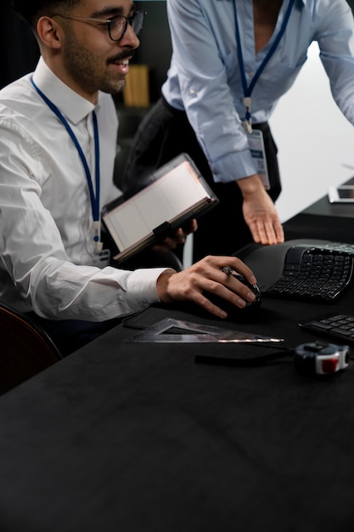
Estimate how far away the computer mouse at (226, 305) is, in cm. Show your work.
Edge pixels: (203, 293), (260, 305)
Real span ≈ 10.8 cm
Apparent span = √((260 − 203)² + (305 − 293)²) = 58 px
Focal length ≈ 710 px
Depth = focal length × real span / apparent span = 710 × 10.8 / 58 = 132.2 cm
